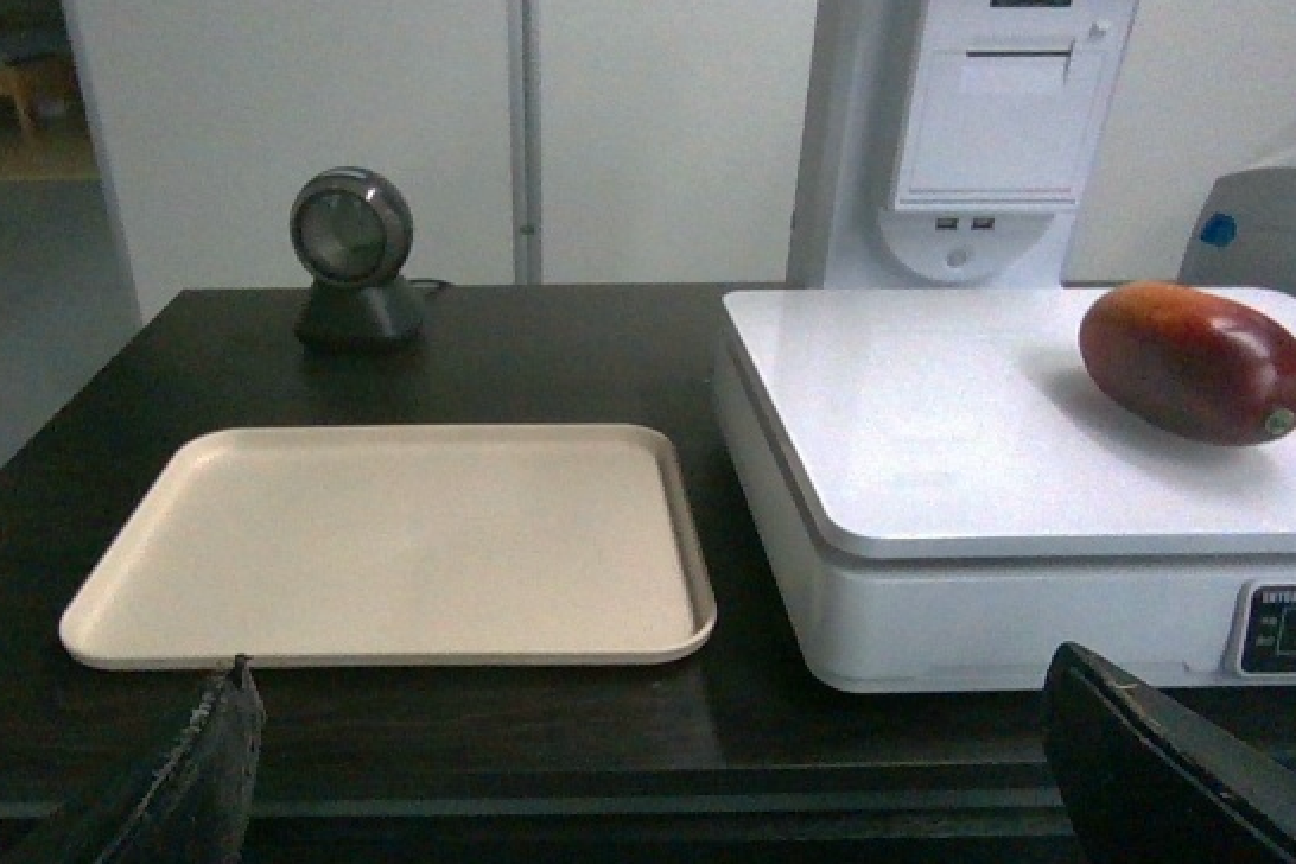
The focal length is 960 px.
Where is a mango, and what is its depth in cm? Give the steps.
Position in the image: (1192, 364)
Endpoints: (1173, 432), (1210, 294)
Apparent size = √((1210 - 1173)² + (432 - 294)²) = 143 px
Real size ≈ 6.1 cm
Depth = focal length × real size / apparent size = 960 × 6.1 / 143 = 41.0 cm
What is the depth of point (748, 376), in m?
0.52
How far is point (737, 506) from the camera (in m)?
0.53
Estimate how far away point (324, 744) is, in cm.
38.7
